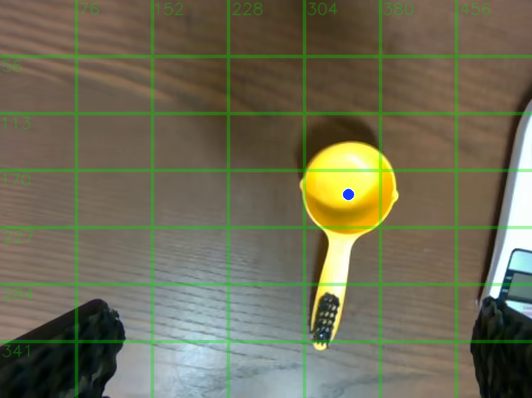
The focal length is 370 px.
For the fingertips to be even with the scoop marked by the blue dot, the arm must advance 17.9 cm.
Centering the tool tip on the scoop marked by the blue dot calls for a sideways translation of 3.7 cm to the right.
